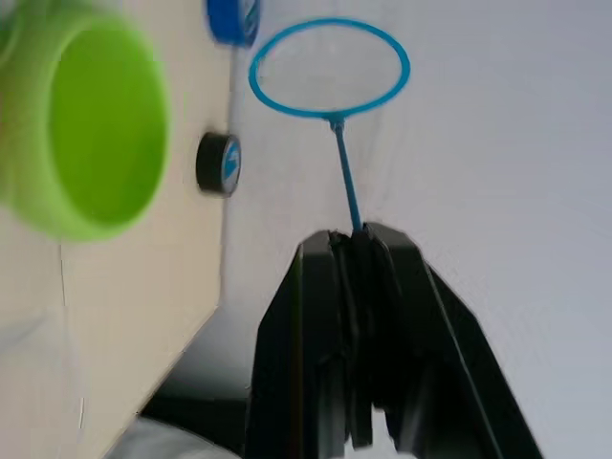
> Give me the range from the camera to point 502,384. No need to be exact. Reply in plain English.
Measured from the camera, point 502,384 is 6 cm away.
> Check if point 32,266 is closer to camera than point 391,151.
yes
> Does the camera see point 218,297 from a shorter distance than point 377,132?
no
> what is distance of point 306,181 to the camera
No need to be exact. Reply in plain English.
From the viewpoint of this photo, point 306,181 is 63 cm away.
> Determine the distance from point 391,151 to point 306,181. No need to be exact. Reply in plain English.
A straight line from point 391,151 to point 306,181 would be 15 cm long.
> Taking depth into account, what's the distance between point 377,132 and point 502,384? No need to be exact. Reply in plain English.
Going straight from point 377,132 to point 502,384 covers 55 cm.
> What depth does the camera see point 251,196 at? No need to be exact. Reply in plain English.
Seen from the camera, point 251,196 lies at a depth of 64 cm.
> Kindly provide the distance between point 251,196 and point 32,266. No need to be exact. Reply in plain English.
The segment joining point 251,196 and point 32,266 has a length of 41 cm.
